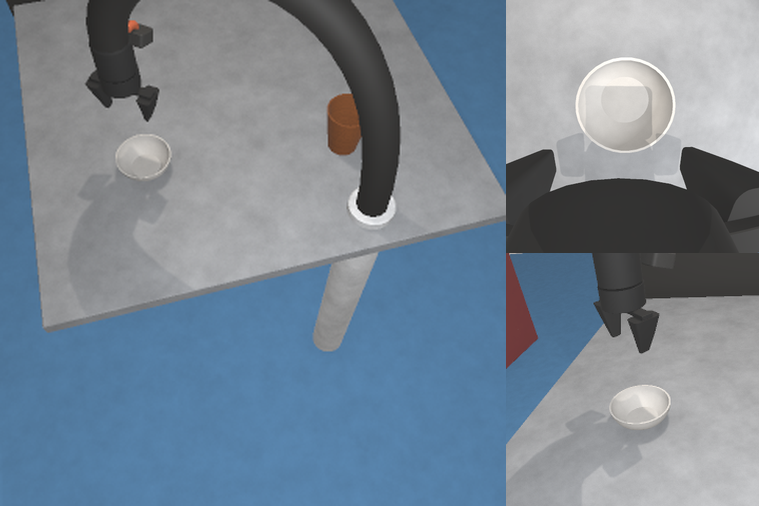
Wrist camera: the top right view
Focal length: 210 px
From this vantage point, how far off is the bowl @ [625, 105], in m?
0.257
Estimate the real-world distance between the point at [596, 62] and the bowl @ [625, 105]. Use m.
0.063
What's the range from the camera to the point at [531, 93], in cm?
24.7
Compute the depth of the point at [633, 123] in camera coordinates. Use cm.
26.5
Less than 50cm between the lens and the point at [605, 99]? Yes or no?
yes
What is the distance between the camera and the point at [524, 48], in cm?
22.4
